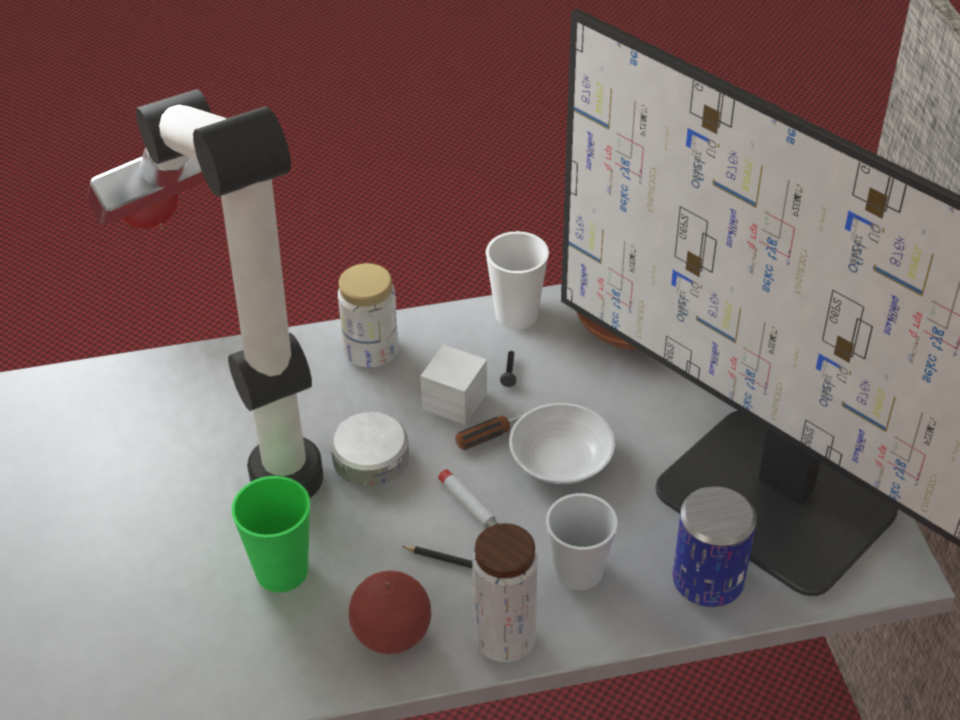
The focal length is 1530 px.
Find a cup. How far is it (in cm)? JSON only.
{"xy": [270, 516], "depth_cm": 156.9}
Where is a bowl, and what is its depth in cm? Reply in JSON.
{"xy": [562, 443], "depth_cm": 170.2}
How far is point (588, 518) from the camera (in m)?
1.565
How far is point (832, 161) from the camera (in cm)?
131.8
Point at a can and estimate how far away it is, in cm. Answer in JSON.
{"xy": [713, 546], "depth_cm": 147.5}
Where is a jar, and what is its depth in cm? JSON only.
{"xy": [505, 592], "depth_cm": 141.7}
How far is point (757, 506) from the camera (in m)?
1.628
